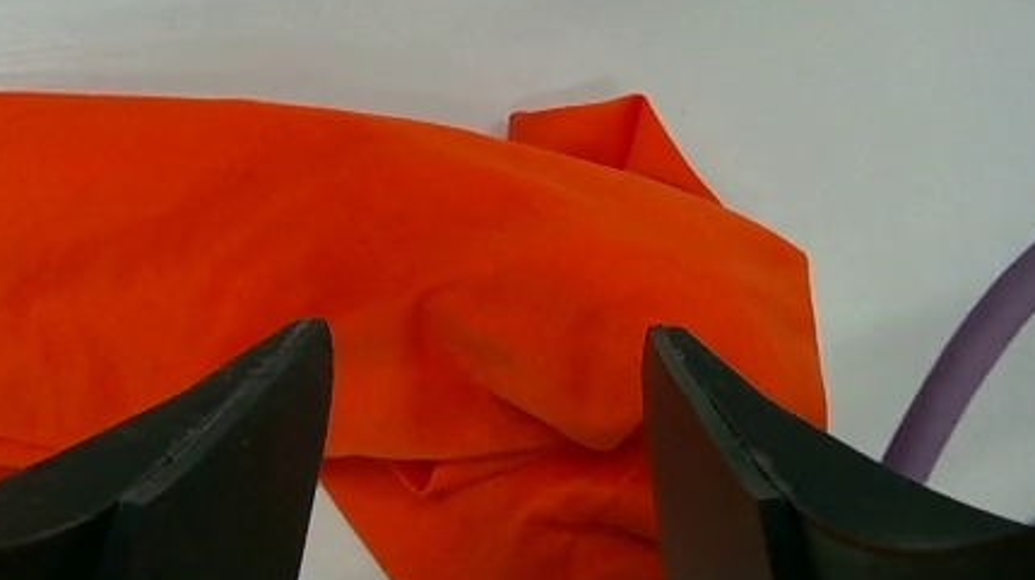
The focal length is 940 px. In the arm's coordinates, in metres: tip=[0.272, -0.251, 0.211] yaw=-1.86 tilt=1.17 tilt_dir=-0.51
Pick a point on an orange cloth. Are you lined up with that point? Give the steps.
Orange cloth: pixel (1, 270)
Where the gripper would land if it went straight down: (241, 405)
Offset right in the picture ≈ -0.076 m
Offset up in the picture ≈ 0.035 m
Picture right, in the arm's axes = (cos(yaw), sin(yaw)) = (cos(-1.86), sin(-1.86)) = (-0.285, -0.958)
Picture up, in the arm's axes = (-sin(yaw), cos(yaw)) = (0.958, -0.285)
Move = offset right * picture right + offset up * picture up = -0.076 * (-0.285, -0.958) + 0.035 * (0.958, -0.285) = (0.055, 0.063) m
Goal = tip + move = (0.272, -0.251) + (0.055, 0.063) = (0.327, -0.188) m
Length of the move = sqrt(0.055^2 + 0.063^2) = 0.084 m
Lined up (within 0.02 m)? 0.084 >= 0.02, so no
